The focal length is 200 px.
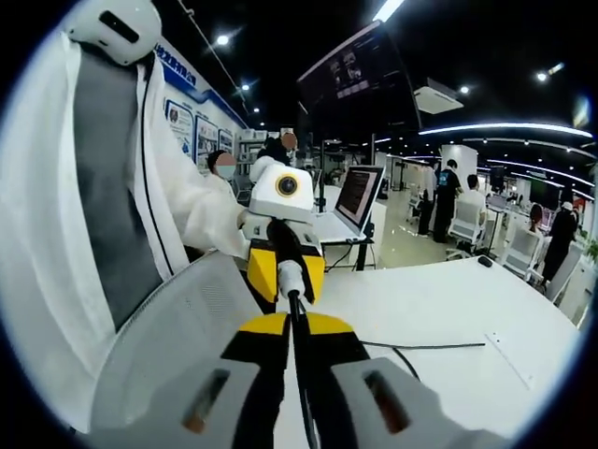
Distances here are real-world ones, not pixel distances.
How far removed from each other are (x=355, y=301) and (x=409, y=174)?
542.4 cm

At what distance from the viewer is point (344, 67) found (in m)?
0.512

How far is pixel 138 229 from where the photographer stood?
0.192 m

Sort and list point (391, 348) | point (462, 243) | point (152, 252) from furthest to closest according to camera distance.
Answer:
1. point (462, 243)
2. point (391, 348)
3. point (152, 252)

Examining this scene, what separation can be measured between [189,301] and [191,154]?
2.433 metres

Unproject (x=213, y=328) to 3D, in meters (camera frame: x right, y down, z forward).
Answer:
(-0.137, 0.166, 0.261)

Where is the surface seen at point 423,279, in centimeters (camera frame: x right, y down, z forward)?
(47.5, 20.8, 62.5)

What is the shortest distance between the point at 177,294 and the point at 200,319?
0.056 metres

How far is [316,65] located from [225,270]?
834 mm

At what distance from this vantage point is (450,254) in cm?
224.4

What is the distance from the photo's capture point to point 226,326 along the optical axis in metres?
0.291

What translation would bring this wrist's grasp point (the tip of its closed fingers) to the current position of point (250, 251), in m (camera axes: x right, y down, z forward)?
(-0.044, -0.040, 0.033)

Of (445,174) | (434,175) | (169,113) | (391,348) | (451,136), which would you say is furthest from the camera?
(451,136)

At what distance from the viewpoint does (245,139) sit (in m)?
4.102

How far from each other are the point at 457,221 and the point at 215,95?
4124 millimetres

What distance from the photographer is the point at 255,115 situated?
423.4cm

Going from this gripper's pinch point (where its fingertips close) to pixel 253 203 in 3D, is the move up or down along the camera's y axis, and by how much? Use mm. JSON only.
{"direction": "up", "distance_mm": 87}

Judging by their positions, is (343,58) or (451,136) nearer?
(343,58)

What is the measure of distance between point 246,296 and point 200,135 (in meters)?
2.699

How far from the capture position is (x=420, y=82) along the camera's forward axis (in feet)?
6.270

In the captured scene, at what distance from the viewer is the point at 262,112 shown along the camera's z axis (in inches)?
165.90

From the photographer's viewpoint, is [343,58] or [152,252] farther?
[343,58]

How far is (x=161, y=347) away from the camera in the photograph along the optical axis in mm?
158

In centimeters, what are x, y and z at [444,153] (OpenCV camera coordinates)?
(447.7, -220.0, 458.7)

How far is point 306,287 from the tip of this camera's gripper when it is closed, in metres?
0.024

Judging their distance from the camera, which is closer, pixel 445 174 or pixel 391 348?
pixel 391 348

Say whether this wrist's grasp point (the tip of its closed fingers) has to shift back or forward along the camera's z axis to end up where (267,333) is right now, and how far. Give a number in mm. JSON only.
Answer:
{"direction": "back", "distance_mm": 43}
